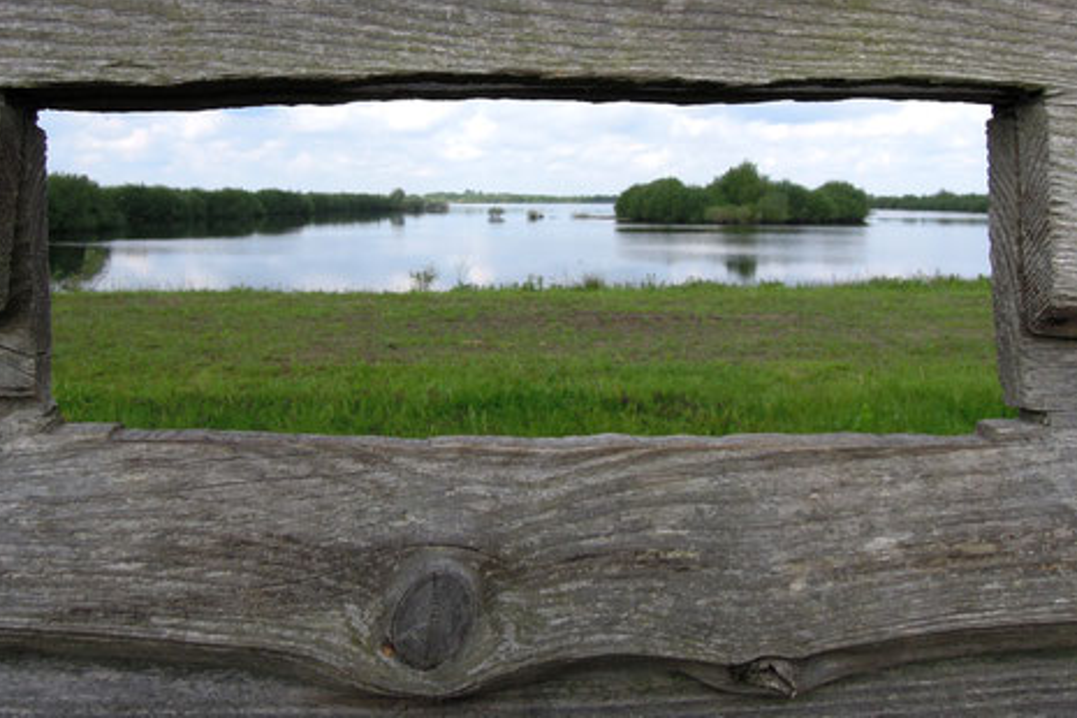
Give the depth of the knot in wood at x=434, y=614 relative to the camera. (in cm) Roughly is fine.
39
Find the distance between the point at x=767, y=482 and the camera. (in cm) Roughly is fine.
39
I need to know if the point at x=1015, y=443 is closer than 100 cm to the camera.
Yep.
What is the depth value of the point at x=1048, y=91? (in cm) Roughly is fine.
39
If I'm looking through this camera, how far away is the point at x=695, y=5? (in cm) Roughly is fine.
39
